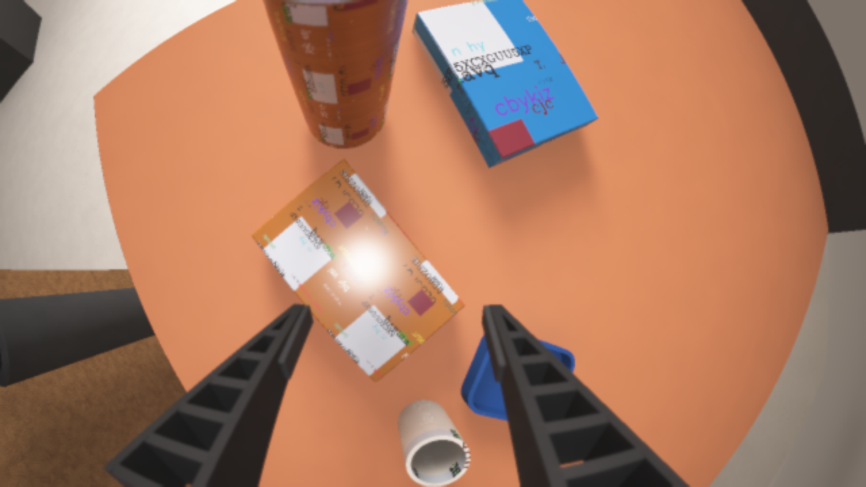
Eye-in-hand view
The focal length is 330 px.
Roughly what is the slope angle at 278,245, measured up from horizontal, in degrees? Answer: 0°
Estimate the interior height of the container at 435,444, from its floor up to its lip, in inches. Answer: 1.8 inches
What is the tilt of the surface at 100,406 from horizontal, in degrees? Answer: 90°
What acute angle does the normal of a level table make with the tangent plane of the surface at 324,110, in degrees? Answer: 0°
